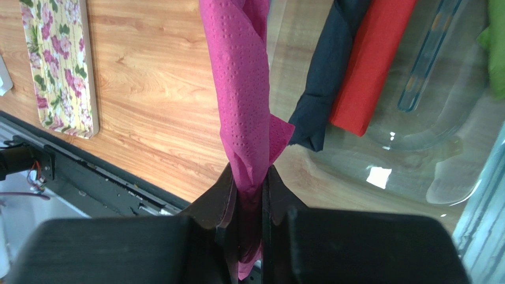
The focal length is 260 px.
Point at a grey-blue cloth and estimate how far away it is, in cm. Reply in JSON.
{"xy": [348, 11], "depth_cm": 21.4}
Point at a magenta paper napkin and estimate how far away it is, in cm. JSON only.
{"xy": [257, 133], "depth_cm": 9.4}
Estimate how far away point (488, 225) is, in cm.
23.4
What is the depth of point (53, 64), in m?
0.54
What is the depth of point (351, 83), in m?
0.24
